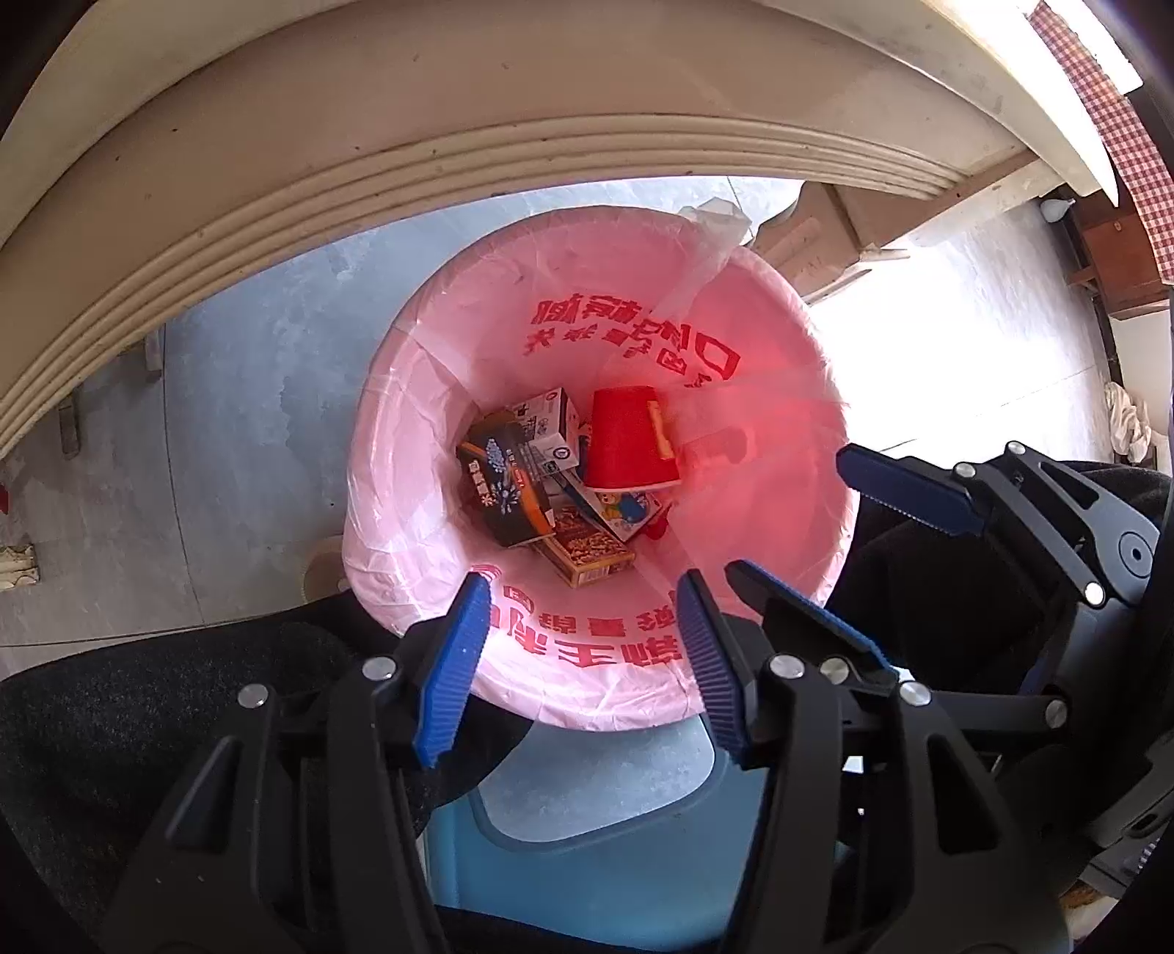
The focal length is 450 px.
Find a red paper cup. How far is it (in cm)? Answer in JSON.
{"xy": [628, 448], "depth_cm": 36.2}
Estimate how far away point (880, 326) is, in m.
0.56
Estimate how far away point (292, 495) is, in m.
0.41
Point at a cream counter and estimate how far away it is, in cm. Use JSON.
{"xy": [513, 96], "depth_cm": 6.8}
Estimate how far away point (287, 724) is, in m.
0.06
